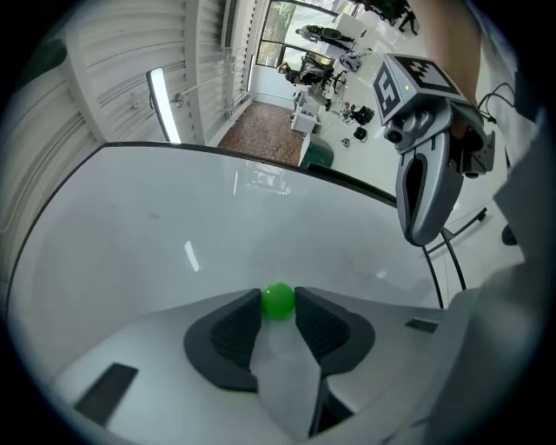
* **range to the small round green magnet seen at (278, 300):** 4 in
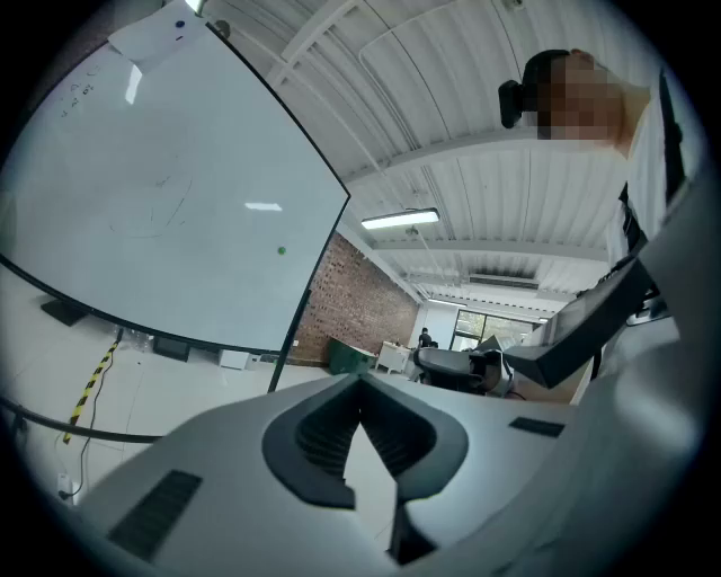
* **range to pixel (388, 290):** 213 in
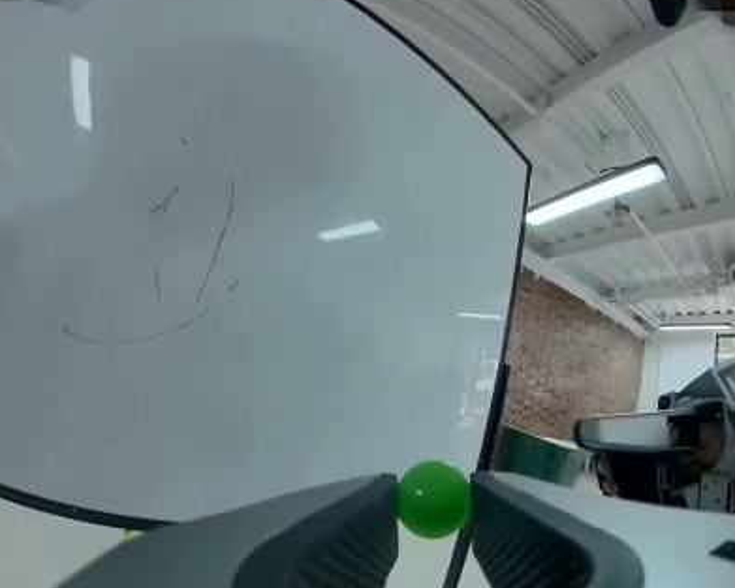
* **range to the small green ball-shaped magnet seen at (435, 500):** 3 in
